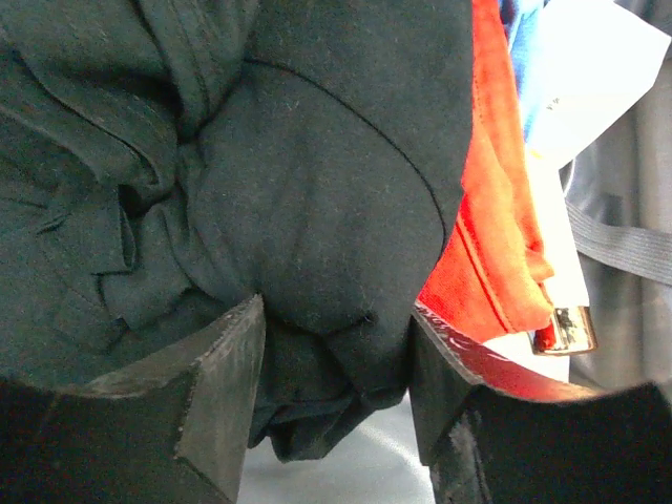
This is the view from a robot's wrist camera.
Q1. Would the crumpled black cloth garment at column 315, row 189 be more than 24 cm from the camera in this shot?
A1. nope

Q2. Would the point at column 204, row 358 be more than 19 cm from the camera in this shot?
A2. nope

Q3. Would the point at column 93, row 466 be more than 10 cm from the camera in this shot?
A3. nope

